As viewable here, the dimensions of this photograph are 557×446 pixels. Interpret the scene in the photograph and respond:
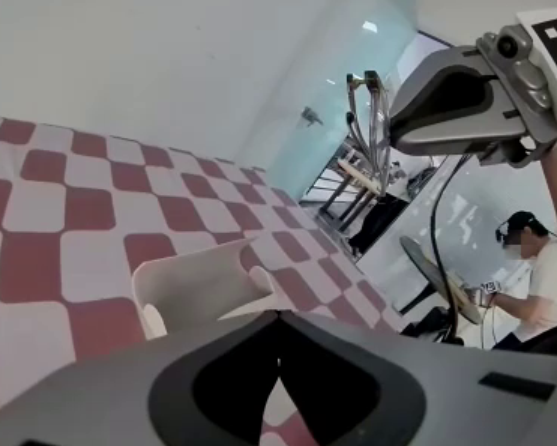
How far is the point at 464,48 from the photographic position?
126 mm

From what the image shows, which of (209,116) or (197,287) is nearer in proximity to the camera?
(197,287)

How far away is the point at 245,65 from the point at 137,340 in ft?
4.05

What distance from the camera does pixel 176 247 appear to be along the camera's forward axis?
29.6cm

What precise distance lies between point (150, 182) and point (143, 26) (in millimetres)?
756

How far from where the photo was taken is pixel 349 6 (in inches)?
40.25

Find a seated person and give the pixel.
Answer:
(533, 272)

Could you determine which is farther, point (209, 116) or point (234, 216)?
point (209, 116)

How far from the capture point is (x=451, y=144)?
0.14 m

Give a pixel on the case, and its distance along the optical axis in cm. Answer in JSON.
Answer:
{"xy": [200, 281], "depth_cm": 25.7}

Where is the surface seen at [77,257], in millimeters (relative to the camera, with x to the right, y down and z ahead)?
(-214, 42, 196)

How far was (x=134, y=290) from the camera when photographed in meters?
0.21

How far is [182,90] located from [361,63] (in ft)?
4.46

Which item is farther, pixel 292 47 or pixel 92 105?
pixel 292 47

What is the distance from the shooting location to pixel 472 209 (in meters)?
1.58

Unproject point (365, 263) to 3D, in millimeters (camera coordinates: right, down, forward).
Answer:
(843, 404, 2128)

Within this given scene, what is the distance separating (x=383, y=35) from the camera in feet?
4.39

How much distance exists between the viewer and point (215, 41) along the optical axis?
81.3 centimetres

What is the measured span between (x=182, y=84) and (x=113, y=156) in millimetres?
758
